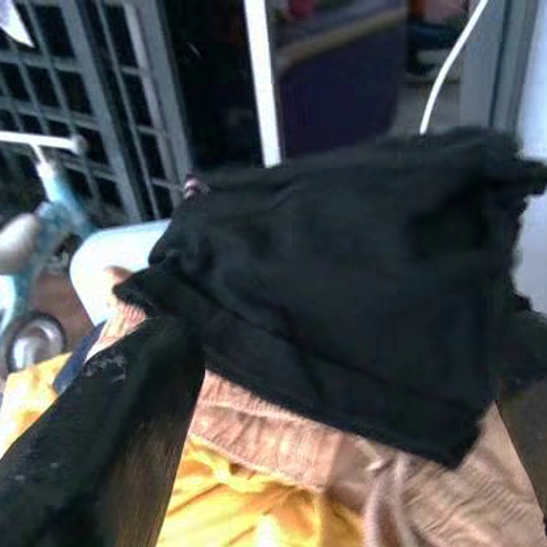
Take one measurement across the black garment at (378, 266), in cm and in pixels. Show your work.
Actual size: about 15.7 cm
Endpoints: (185, 201), (504, 309)
Size in the image = sqrt((504 - 185)^2 + (309 - 201)^2) = 337 px
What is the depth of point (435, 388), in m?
0.21
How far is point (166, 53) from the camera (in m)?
1.04
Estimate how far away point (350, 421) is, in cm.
20.9
